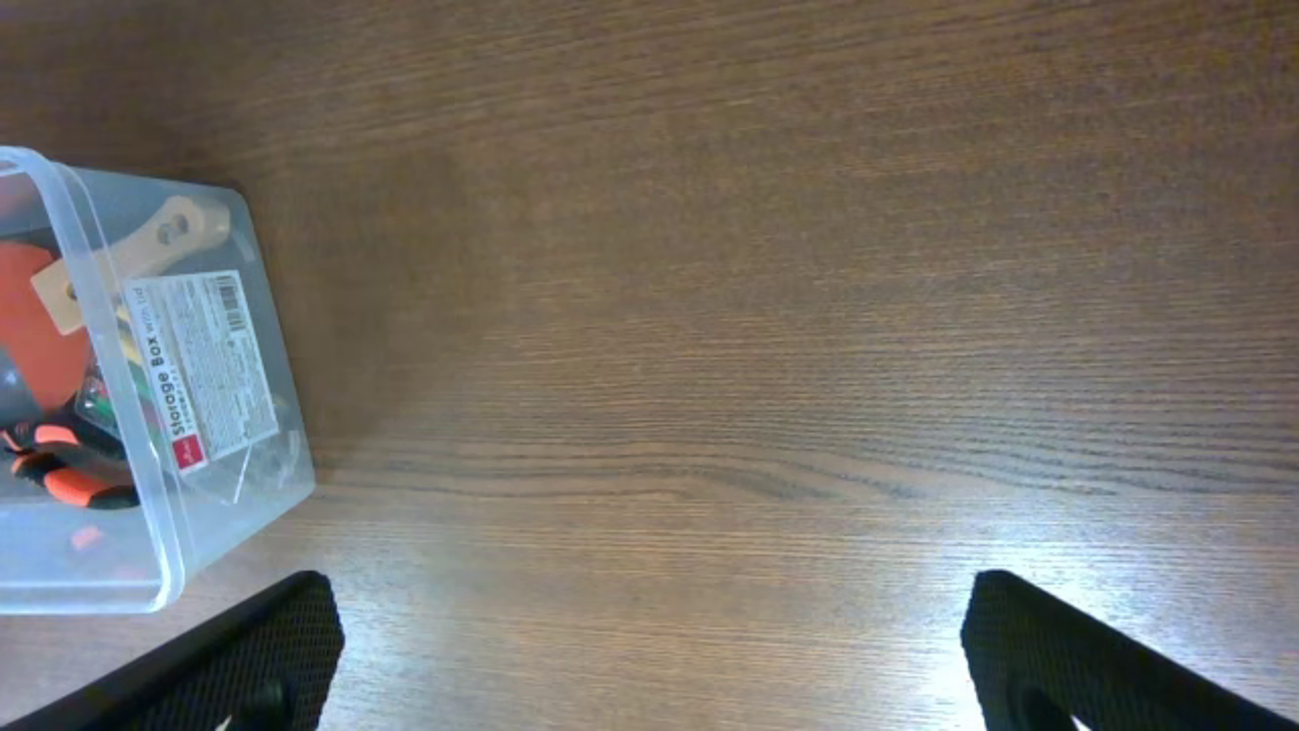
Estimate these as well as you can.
I'm curious how long the white label at (191, 321) is. [mm]

~79 millimetres.

At what distance from the camera does the white label at (191, 321) appear? [mm]

~281 millimetres.

Using depth, how far is the container at (151, 287) from the wooden handle at (187, 226)? [mm]

~39 millimetres.

